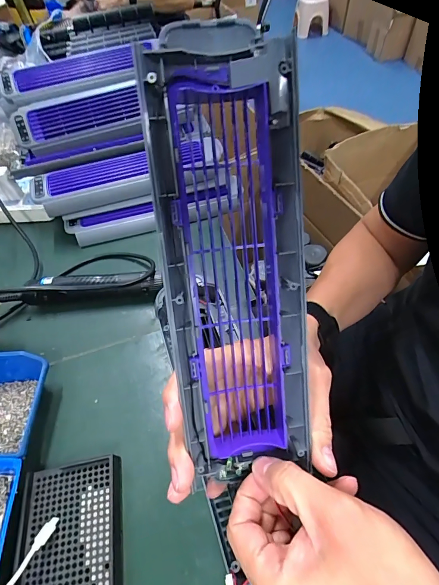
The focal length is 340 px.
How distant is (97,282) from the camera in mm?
475

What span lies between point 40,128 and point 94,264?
0.236m

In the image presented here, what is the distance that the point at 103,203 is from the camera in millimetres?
546

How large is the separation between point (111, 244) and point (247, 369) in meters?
0.401

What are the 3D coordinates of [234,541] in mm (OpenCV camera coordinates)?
(9, 155, 209)

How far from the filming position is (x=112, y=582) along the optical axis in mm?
297

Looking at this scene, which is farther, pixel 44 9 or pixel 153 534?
pixel 44 9

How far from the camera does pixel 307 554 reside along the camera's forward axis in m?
0.185

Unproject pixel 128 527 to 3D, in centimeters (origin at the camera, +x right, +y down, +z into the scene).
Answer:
(-8.8, 22.7, 32.5)

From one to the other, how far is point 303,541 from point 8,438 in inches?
13.29

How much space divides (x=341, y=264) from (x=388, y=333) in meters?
0.187

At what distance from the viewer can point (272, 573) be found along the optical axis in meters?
0.182

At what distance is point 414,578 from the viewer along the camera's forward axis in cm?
16.7

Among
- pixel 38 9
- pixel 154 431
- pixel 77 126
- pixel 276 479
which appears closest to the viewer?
pixel 276 479

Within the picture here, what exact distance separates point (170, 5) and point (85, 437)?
1.409 m

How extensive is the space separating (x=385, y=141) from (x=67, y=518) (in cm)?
134.0

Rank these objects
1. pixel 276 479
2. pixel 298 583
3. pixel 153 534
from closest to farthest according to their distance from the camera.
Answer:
pixel 298 583
pixel 276 479
pixel 153 534

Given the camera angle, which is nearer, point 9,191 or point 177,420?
point 177,420

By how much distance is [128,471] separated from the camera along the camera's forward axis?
1.158 feet

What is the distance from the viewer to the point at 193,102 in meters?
0.192

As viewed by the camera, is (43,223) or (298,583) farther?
(43,223)

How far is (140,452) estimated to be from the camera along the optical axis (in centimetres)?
36.5

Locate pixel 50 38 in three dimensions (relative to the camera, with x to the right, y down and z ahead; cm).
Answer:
(-53.4, -80.3, 106.6)
